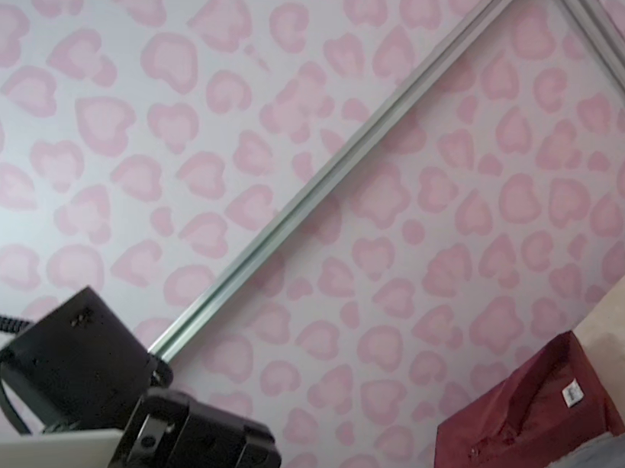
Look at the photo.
1. Depth reading at pixel (538,462), in cm? Just the number.
48.3
2. From the camera's point of view, which is nearer: pixel (533,32) or pixel (182,432)?
pixel (182,432)
3. Can you tell how far pixel (337,276) is from the camera, in cm? Just the number.
76.3
4. What is the depth value of pixel (288,21), in cm? Just the number.
74.4
